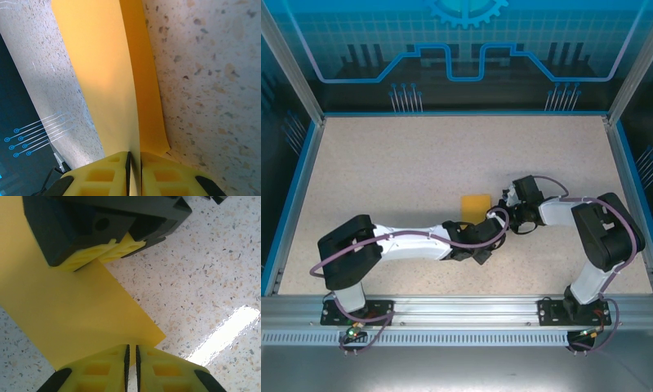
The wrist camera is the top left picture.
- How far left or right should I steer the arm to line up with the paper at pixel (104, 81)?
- Left: 0.019 m.
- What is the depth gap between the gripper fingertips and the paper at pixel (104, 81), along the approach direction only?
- 0.032 m.
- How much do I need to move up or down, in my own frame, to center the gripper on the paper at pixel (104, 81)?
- Up: 0.036 m.
